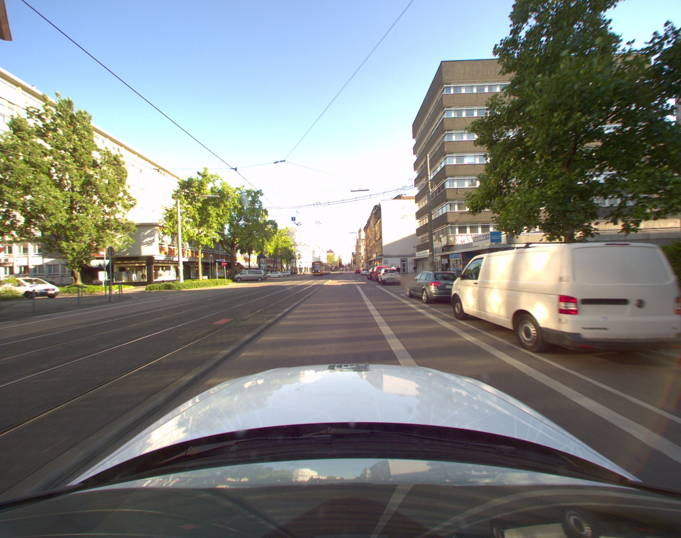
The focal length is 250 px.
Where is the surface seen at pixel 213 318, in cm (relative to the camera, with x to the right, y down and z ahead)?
(-403, 155, 781)

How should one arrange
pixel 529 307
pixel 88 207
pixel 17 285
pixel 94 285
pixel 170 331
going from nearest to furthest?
pixel 529 307 < pixel 170 331 < pixel 17 285 < pixel 88 207 < pixel 94 285

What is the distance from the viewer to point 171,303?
44.9 feet

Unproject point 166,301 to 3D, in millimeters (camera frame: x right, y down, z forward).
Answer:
(-10420, 1964, 14859)

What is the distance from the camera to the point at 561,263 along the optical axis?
13.4 ft

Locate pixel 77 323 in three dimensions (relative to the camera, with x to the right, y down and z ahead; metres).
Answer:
(-8.33, 1.72, 7.93)

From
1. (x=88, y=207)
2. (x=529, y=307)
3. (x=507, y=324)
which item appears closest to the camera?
(x=529, y=307)

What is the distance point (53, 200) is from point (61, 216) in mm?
1734

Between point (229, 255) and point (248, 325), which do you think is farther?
point (229, 255)

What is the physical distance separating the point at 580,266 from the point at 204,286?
32.3m

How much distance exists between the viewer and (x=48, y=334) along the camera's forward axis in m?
6.24

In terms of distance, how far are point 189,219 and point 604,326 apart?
4027 cm

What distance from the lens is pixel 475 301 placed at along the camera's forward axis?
6.52m

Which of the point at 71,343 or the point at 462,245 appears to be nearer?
the point at 71,343

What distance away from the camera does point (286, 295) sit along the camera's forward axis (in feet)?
48.4

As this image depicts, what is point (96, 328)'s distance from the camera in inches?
270

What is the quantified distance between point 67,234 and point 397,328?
1406 inches

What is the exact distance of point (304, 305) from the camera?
1091 centimetres

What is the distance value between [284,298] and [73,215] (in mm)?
32441

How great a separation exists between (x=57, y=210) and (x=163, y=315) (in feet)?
90.3

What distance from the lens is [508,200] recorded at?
9888 millimetres

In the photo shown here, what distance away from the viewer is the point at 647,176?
813 centimetres

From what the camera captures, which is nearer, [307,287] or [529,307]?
[529,307]
